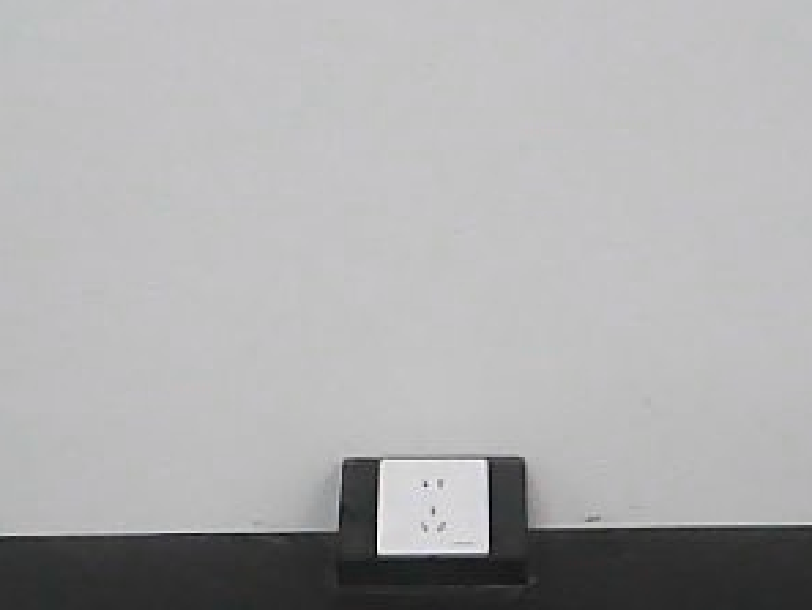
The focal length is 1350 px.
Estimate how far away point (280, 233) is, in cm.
100.1
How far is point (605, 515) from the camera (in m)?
1.109
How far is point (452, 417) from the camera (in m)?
1.072
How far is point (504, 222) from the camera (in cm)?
100.5
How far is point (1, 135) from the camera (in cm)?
97.3
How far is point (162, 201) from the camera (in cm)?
98.6
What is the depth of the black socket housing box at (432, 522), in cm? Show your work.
Edges: (337, 522), (526, 522)
True span ≈ 14.8 cm
Span in the image = 526 - 337 = 189 px
Distance = focal length · true span / span in the image = 1350 · 14.8 / 189 = 105.7 cm
